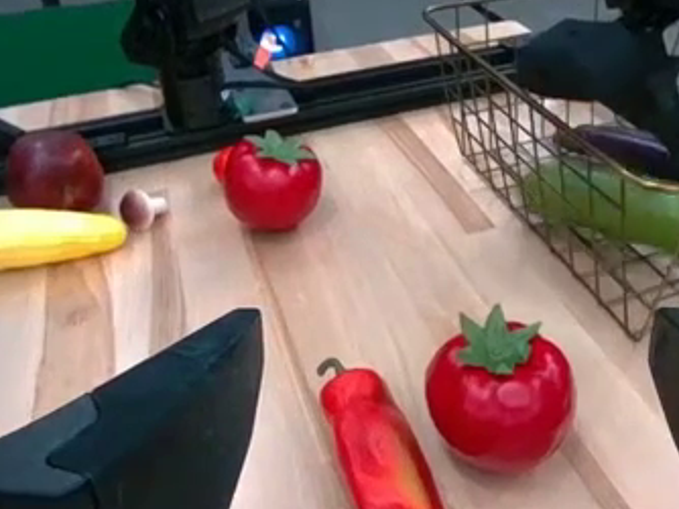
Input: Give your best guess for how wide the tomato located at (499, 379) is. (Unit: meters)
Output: 0.066 m.
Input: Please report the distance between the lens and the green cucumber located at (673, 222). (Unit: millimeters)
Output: 404 mm.
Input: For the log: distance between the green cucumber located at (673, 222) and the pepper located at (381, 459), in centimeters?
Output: 23.4 cm.
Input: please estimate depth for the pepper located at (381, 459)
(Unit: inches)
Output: 11.3 in.
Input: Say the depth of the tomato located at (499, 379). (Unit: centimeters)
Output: 28.6 cm.
